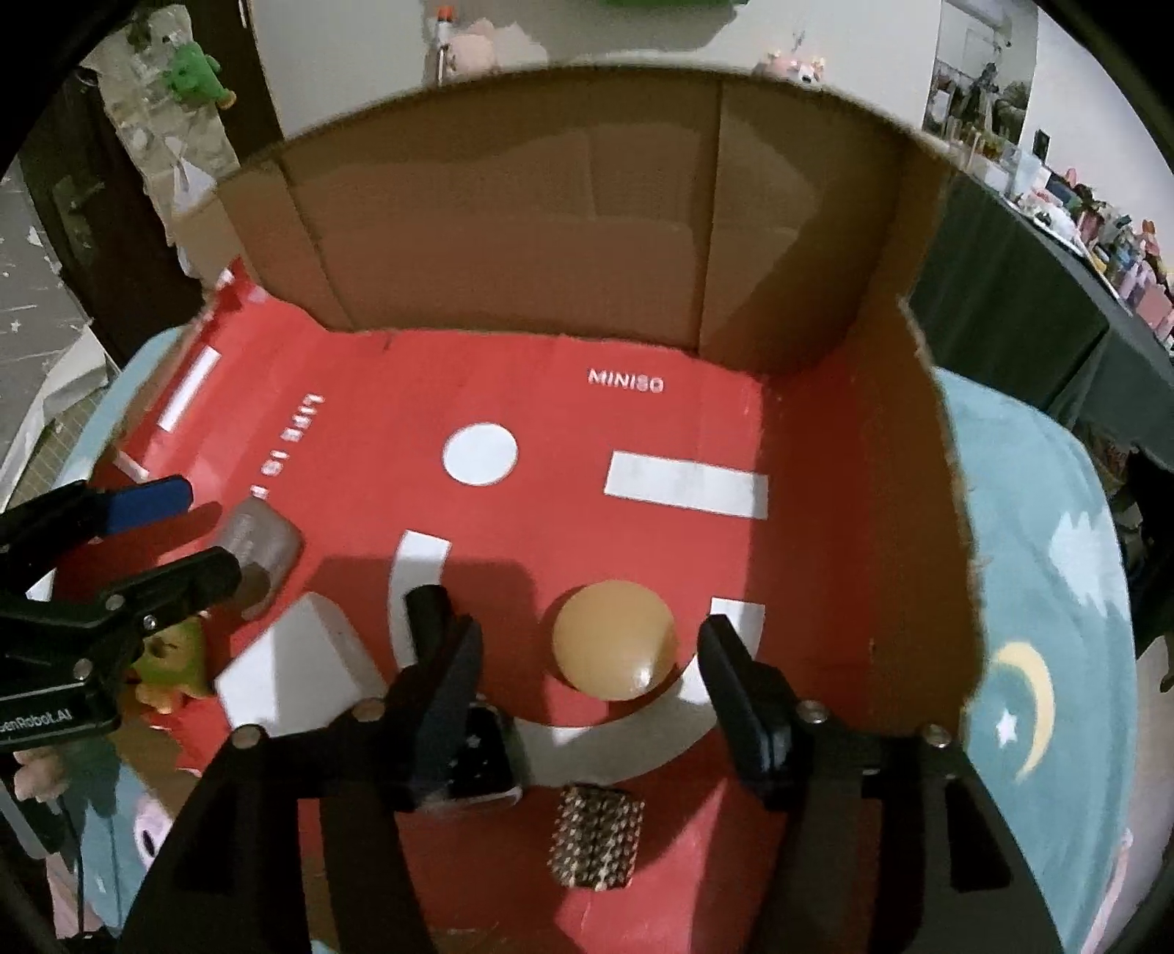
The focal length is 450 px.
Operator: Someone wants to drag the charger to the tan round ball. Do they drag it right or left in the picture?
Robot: right
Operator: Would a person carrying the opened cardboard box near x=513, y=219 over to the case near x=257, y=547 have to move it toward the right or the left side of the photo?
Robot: left
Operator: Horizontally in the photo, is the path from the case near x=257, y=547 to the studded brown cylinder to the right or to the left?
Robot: right
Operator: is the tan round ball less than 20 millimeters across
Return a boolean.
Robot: False
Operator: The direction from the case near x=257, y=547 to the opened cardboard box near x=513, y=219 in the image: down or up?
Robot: up
